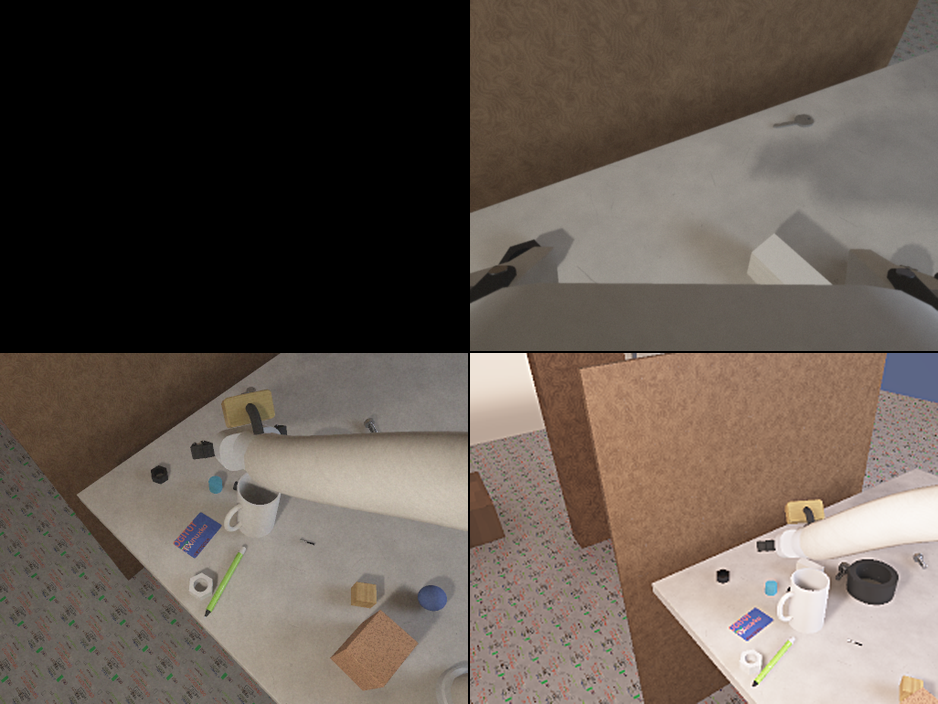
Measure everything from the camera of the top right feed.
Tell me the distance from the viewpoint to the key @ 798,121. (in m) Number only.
0.364
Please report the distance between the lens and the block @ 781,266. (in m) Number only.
0.204
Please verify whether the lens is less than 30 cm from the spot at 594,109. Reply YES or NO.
NO
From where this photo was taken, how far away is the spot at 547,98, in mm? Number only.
451
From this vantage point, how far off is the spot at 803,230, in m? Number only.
0.264
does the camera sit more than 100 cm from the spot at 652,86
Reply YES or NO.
NO
